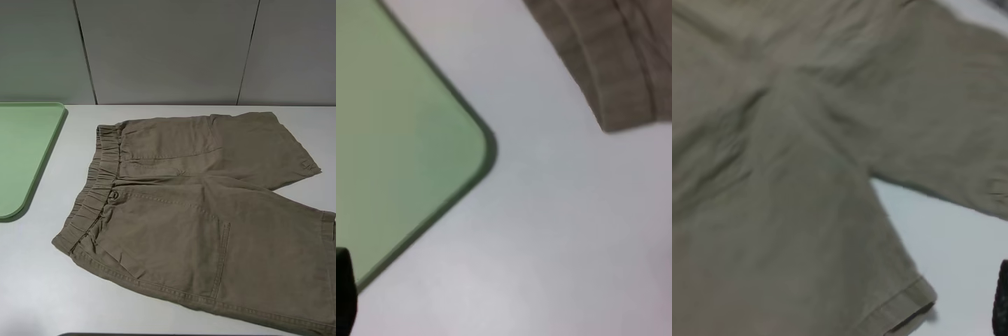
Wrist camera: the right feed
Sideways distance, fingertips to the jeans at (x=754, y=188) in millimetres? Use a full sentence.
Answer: Lining my fingers up with the jeans at (x=754, y=188) takes a sideways move of 48 millimeters left.
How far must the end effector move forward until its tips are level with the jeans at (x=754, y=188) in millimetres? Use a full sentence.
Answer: The gripper's remaining advance to be level with the jeans at (x=754, y=188) is 269 millimeters.
